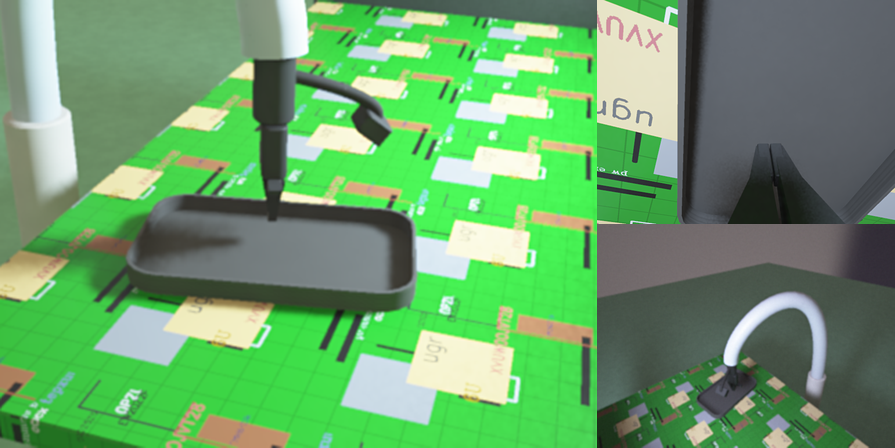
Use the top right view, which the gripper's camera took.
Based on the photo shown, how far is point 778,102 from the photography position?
0.453 feet

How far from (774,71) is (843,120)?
0.219 feet

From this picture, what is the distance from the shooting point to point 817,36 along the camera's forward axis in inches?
4.46

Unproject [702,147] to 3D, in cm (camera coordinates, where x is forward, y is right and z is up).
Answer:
(16.0, -3.3, -2.7)

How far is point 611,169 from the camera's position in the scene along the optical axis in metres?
0.174

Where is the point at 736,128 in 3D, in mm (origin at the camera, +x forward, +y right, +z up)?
(150, -7, -12)

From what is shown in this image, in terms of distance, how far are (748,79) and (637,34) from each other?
0.065 meters

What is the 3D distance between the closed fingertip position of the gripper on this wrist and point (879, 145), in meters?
0.102

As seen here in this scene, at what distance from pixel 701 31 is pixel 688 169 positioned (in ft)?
0.371

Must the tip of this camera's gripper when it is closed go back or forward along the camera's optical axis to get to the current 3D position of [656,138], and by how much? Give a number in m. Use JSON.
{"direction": "forward", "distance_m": 0.028}

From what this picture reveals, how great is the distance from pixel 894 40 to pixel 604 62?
165mm

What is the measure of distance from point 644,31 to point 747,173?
0.132 meters

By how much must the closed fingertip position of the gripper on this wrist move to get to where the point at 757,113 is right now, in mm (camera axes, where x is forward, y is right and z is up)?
(15, -6, 21)

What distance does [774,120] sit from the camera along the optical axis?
147 millimetres

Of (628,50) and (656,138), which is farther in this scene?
(656,138)

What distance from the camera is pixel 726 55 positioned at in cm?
11.7

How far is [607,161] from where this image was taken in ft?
0.550

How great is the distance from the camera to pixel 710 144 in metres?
0.158

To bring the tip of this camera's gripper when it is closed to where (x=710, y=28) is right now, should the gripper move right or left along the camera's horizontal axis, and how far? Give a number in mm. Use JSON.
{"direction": "left", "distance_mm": 32}

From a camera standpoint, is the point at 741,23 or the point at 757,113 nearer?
the point at 741,23

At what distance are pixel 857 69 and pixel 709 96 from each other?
93mm

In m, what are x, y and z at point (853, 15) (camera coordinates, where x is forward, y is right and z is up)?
(0.108, 0.056, 0.050)

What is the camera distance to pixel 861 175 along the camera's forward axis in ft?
0.628

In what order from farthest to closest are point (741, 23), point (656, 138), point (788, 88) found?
point (656, 138) → point (788, 88) → point (741, 23)

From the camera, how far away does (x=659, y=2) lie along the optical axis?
0.103 m

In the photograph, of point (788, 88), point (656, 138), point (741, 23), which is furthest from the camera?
point (656, 138)
